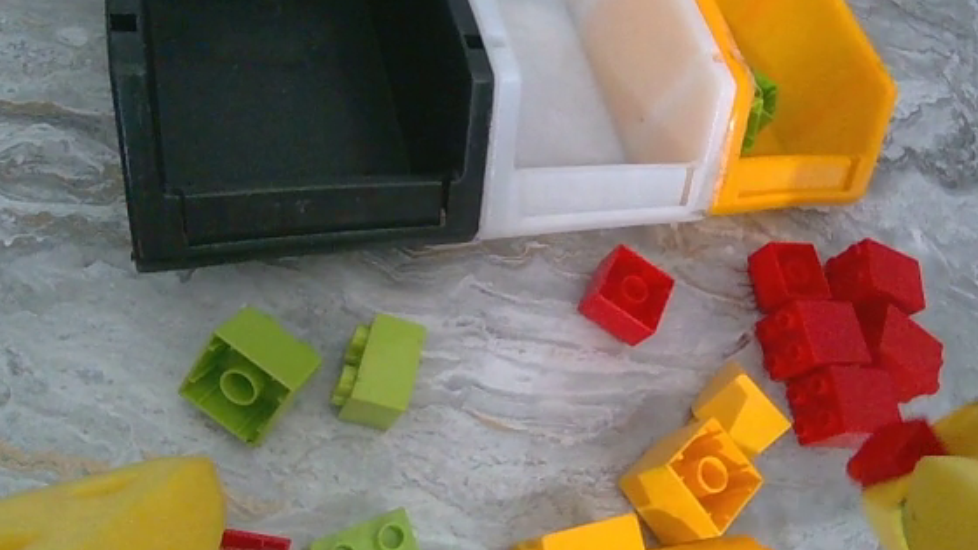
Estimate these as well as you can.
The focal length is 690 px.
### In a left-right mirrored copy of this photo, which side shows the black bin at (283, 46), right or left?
right

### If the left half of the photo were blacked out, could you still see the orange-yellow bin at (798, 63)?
yes

